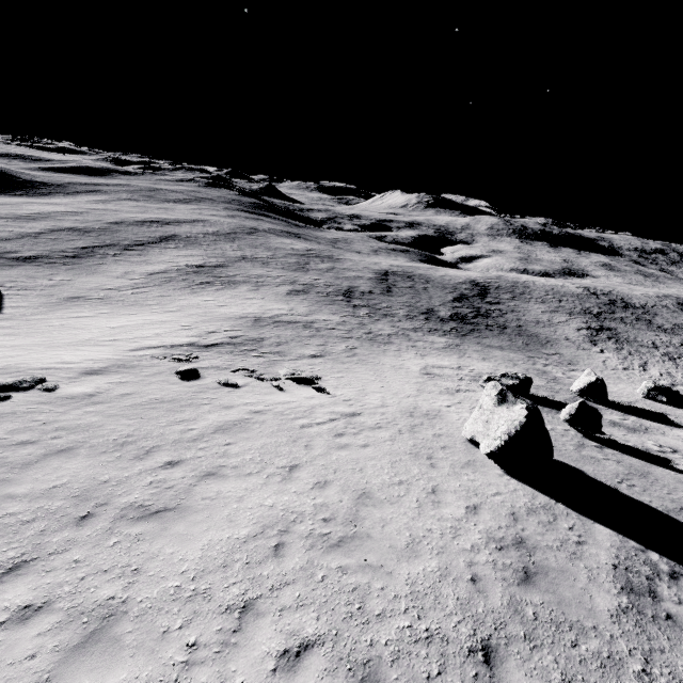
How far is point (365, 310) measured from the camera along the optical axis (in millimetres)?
43375

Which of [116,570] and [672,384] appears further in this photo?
[672,384]

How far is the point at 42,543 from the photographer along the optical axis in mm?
6473

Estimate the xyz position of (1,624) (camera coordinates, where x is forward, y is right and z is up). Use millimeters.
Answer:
(5074, -5050, -4210)

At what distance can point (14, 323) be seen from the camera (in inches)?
1003

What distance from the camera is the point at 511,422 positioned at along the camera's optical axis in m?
11.3

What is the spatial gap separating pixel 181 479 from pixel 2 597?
3.61 metres

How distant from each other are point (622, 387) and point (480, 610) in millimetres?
35528

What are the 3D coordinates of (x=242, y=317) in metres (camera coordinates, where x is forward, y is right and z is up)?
(31.27, -9.04, 2.20)

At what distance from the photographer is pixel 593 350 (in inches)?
1751

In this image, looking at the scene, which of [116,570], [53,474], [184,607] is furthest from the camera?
[53,474]

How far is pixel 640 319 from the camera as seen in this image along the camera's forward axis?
60.5 metres

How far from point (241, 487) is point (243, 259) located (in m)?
55.5

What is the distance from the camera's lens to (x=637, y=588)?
24.9ft

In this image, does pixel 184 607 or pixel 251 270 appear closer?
pixel 184 607

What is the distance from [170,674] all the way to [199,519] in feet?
9.70

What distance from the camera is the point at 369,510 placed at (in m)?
8.59

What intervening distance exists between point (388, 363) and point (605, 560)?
698 inches

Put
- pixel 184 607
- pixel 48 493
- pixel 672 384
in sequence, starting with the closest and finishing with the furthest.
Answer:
1. pixel 184 607
2. pixel 48 493
3. pixel 672 384

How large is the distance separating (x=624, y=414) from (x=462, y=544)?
882 inches

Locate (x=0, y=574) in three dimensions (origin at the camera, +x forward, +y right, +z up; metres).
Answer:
(5.80, -5.79, -3.96)

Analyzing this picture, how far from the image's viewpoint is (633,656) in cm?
612

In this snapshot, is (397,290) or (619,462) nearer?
(619,462)
